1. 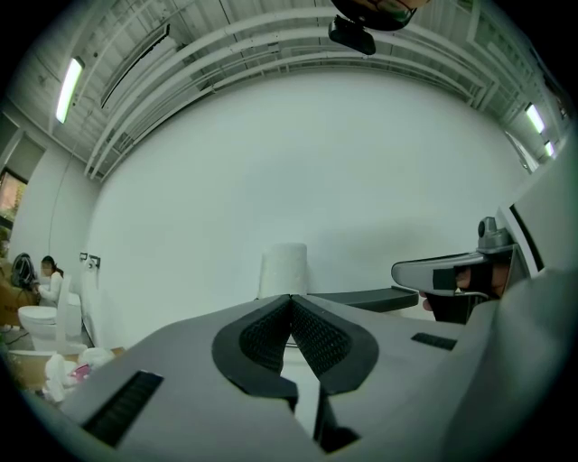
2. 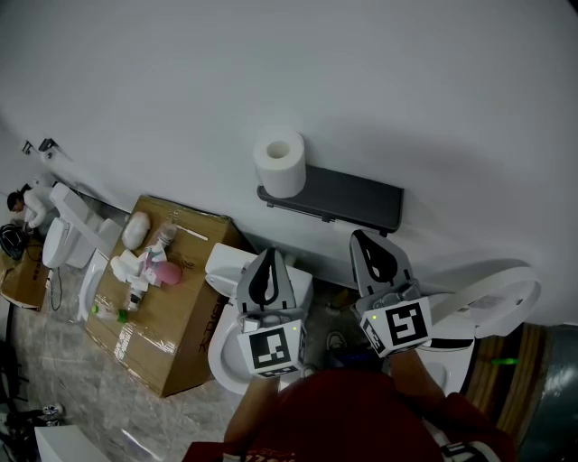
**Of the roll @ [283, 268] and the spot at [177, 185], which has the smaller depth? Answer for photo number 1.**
The roll @ [283, 268]

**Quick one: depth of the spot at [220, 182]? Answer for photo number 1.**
Roughly 45.4 cm

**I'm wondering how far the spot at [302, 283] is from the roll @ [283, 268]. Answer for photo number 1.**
Roughly 4.3 cm

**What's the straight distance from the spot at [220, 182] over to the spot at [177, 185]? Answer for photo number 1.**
Roughly 27.5 cm

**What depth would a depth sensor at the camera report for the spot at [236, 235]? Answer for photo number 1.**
Roughly 37.5 cm

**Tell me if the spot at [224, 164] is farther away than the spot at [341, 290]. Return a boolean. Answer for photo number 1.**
True

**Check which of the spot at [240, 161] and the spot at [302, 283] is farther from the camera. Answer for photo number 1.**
The spot at [240, 161]

